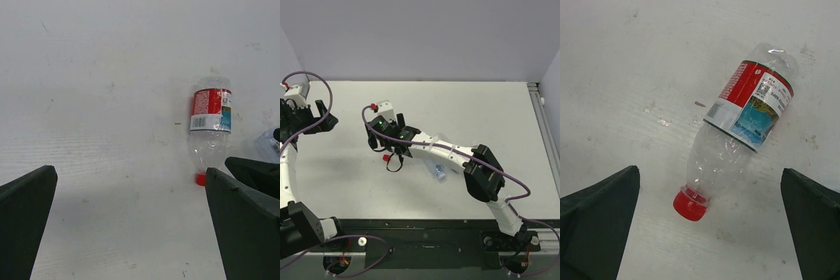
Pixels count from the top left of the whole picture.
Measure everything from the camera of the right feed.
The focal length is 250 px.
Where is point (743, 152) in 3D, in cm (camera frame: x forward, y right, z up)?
(26.2, 4.5, -1.2)

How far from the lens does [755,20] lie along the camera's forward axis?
10.79 inches

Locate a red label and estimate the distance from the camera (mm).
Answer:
(751, 104), 208 mm

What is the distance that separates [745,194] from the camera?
261mm

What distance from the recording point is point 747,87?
0.211m

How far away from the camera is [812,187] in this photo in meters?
0.106

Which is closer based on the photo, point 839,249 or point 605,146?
point 839,249

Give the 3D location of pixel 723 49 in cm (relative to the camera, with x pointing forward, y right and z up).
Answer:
(27.4, 2.6, 9.8)

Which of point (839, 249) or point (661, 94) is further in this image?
point (661, 94)

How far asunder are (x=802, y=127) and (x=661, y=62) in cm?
16.8

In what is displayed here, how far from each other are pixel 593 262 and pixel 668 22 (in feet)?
0.839

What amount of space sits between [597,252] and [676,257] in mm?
183

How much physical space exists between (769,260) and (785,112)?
0.503 ft

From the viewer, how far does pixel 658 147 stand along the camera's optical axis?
0.271m

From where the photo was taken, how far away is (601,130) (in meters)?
0.277

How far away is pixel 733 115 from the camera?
212mm

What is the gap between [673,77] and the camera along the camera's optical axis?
0.904 feet

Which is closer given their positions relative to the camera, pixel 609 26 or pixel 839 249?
pixel 839 249
